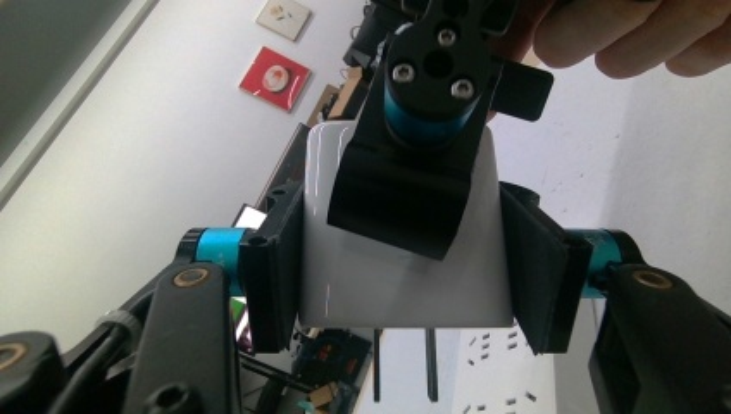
range delta the point at (112, 64) minus the point at (571, 188) = 2.93 m
depth excess of the point at (62, 164) over the point at (533, 357) = 2.78 m
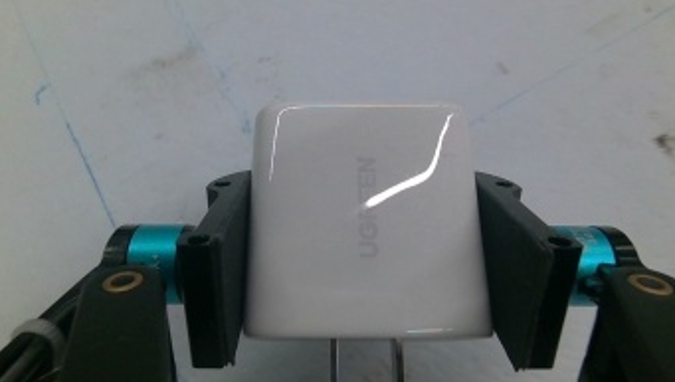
range delta the point at (656, 0) minus the point at (295, 315) = 0.10 m
depth excess of the point at (286, 36) over the point at (60, 242) = 0.03 m
